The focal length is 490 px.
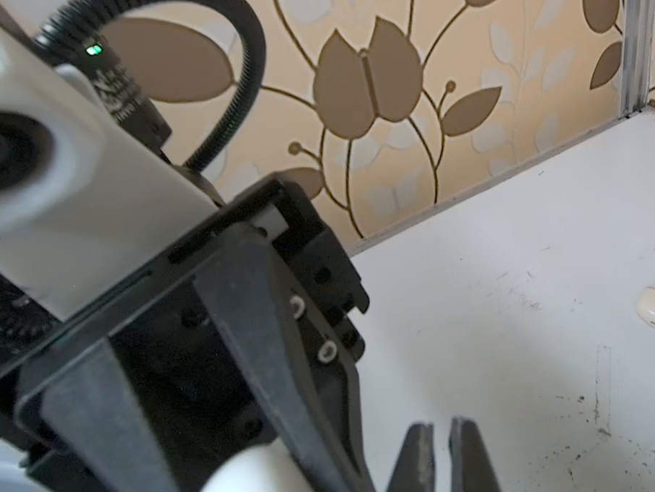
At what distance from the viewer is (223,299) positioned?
143 mm

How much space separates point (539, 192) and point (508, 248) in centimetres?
11.6

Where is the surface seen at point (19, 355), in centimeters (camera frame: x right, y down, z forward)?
(-8.5, 2.7, 17.0)

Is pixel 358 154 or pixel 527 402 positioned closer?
pixel 527 402

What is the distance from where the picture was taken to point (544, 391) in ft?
1.446

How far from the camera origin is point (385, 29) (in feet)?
1.926

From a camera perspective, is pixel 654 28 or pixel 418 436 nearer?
pixel 418 436

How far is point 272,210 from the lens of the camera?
17.3 cm

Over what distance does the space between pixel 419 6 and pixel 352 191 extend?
25.4 cm

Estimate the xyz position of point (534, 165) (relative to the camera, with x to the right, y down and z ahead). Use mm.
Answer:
(344, -124, 747)

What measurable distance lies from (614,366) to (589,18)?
0.517 meters

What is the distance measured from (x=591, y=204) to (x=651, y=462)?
1.045ft

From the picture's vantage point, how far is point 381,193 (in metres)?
0.714

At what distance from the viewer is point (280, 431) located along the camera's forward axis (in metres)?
0.121

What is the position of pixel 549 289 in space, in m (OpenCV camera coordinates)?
(0.250, 0.047, 0.517)

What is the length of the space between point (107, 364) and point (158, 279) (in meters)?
0.025

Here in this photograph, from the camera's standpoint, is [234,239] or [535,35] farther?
[535,35]

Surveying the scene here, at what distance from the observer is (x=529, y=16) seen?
0.632 m

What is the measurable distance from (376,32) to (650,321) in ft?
1.442

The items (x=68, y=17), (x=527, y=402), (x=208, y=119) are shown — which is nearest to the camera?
(x=68, y=17)

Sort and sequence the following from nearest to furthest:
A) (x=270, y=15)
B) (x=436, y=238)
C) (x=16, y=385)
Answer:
1. (x=16, y=385)
2. (x=270, y=15)
3. (x=436, y=238)

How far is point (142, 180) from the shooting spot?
0.493ft

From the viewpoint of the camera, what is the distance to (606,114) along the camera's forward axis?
77.2 centimetres
